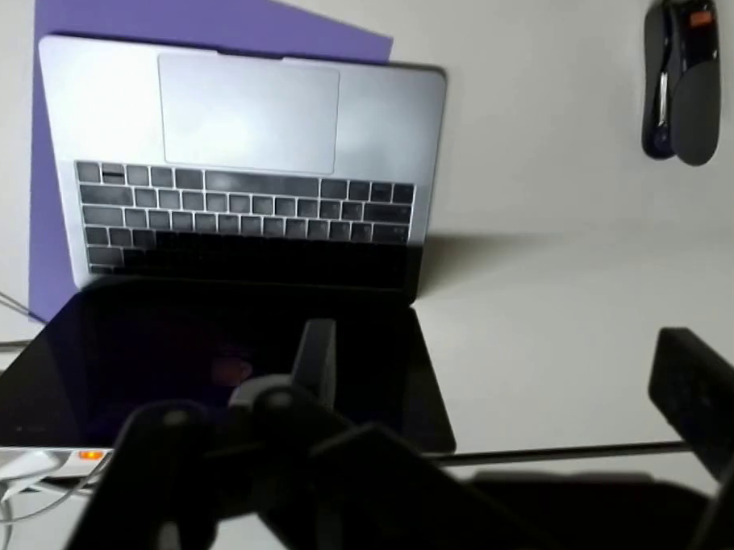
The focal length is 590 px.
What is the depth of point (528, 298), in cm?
57.9
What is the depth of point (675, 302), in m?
0.599
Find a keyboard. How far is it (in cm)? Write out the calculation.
Position in the image: (148, 204)
Edge pixels: (82, 217), (411, 217)
Span in pixels = 411 - 82 = 329 px
Real span ≈ 27.7 cm
Depth = focal length × real span / span in pixels = 590 × 27.7 / 329 = 49.7 cm
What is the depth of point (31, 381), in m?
0.396
